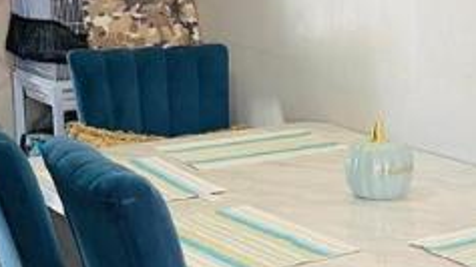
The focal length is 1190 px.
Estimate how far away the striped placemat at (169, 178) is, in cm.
287.9
